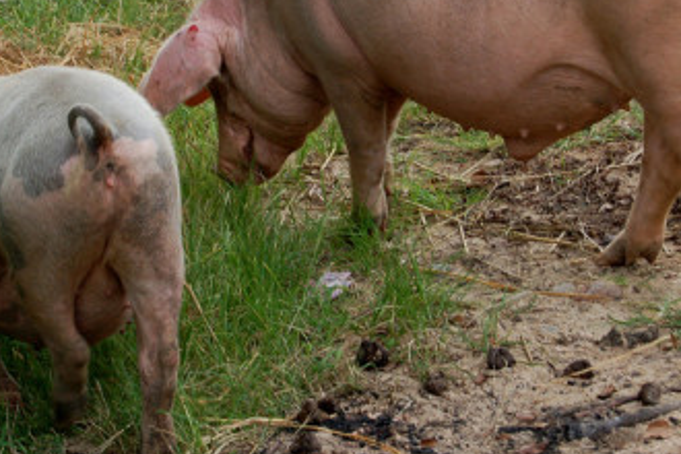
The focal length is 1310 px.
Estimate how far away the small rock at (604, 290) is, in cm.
374.5
